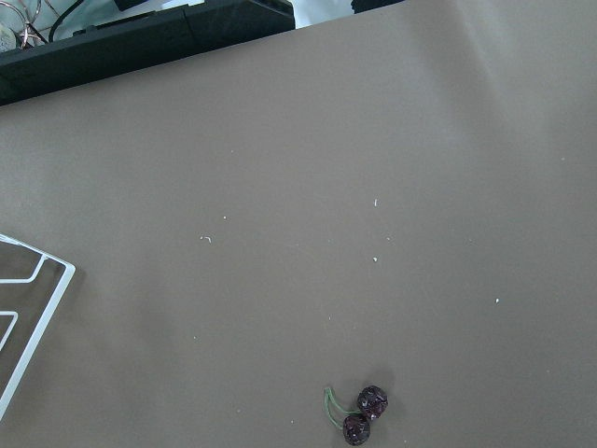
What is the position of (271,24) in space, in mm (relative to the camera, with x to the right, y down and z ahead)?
(-28, -209, 450)

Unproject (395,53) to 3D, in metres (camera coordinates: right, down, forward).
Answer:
(0.100, -0.179, 0.449)

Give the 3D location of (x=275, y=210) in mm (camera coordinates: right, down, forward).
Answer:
(-22, -16, 418)

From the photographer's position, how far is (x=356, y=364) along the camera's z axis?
389mm

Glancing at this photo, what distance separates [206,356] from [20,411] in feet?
0.567

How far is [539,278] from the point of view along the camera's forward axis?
402 mm

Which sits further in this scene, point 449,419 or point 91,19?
point 91,19

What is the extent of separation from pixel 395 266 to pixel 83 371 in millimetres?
300

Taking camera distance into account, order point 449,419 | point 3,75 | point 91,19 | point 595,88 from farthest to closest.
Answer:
point 91,19 > point 595,88 > point 3,75 > point 449,419

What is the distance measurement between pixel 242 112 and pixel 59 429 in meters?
0.338

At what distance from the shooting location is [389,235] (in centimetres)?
41.2

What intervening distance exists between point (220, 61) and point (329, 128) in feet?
0.443

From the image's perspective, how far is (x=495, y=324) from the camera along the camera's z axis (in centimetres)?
39.4

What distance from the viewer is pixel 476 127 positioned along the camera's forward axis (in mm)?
432

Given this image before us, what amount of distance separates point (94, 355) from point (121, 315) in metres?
0.042

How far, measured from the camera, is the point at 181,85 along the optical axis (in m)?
0.446

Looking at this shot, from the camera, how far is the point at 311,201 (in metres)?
0.419

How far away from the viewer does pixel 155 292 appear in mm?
404

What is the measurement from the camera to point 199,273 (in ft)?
1.335

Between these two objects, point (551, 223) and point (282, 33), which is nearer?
point (551, 223)

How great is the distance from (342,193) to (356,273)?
7.8cm

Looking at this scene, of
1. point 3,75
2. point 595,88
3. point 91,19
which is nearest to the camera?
point 3,75
